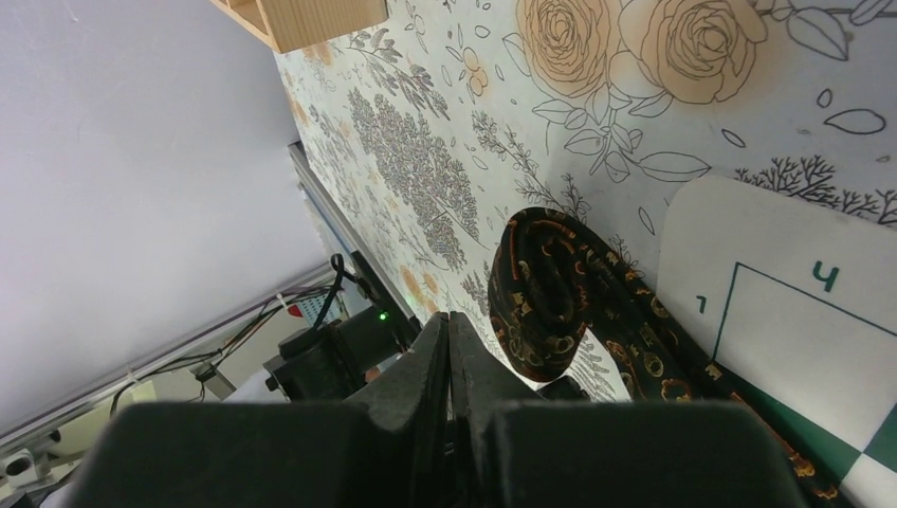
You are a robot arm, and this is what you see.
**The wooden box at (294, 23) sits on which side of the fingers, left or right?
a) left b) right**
a

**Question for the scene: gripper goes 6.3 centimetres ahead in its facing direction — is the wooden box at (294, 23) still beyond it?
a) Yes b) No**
a

